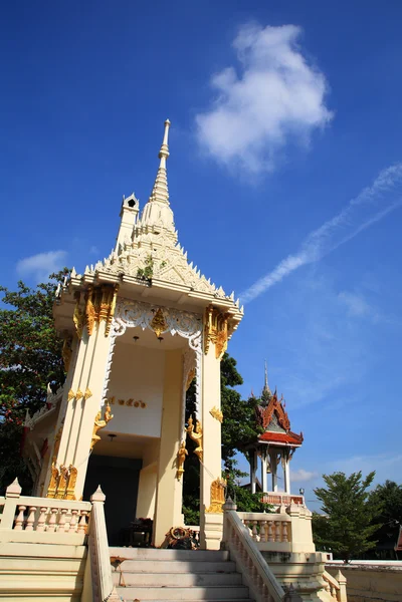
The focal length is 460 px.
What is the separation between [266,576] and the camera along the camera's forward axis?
6293mm

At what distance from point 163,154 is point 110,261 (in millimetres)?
6287

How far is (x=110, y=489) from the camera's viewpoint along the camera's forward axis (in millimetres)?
12930

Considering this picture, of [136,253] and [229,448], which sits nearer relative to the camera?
[136,253]

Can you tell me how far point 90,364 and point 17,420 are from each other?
315 inches

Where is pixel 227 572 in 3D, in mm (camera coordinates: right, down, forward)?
(415, 4234, 7113)

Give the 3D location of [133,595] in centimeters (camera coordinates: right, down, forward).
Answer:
(-89, 387, 599)

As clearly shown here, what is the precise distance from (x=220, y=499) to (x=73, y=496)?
9.68ft

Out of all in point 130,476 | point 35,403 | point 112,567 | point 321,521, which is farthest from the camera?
point 321,521

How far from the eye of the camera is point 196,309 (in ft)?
36.5

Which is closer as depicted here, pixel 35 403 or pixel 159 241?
pixel 159 241

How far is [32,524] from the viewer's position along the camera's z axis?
22.3ft

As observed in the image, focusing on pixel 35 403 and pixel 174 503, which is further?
pixel 35 403

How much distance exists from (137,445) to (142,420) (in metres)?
1.28

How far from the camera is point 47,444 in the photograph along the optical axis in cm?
1291

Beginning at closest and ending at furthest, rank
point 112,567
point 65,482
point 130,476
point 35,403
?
point 112,567 < point 65,482 < point 130,476 < point 35,403

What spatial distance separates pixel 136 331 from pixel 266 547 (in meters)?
6.20

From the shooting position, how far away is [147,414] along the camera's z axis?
12.4 metres

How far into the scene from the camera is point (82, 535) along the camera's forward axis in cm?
688

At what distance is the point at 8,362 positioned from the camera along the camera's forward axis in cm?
1731

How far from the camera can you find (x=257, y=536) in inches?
314

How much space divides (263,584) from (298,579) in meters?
1.59

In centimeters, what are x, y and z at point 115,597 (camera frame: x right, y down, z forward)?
(-91, 316, 486)
